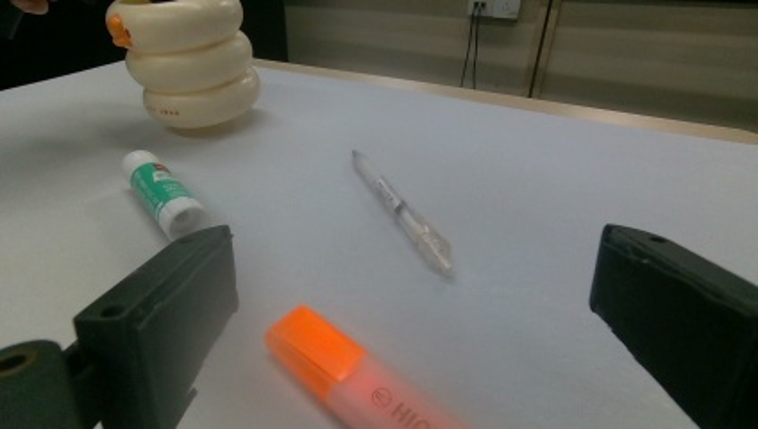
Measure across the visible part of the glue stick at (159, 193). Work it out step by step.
Actual size ≈ 2.5 cm
Edges: (143, 205), (179, 181)
Size in pixels = √((179 - 143)² + (205 - 181)²) = 43 px
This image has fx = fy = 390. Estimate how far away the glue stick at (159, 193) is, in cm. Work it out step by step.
Distance = focal length × actual size / size in pixels = 390 × 2.5 / 43 = 22.7 cm
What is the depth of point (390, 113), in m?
0.385
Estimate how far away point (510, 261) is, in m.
0.213
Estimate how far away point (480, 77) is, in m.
1.474
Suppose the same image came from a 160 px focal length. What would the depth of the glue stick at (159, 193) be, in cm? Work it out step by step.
Distance = focal length × actual size / size in pixels = 160 × 2.5 / 43 = 9.3 cm
